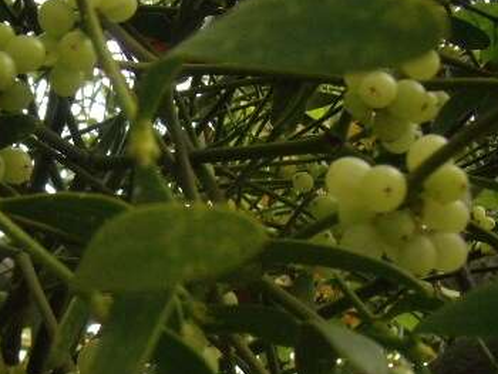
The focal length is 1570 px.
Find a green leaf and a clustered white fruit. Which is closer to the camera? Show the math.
Green leaf: at (323, 26), depth ~ 20.3 cm
Clustered white fruit: at (66, 6), depth ~ 28.5 cm
Depths: 20.3 < 28.5
Closer to the camera: green leaf
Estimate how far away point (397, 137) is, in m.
0.284
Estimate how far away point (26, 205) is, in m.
0.237
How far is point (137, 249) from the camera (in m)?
0.193
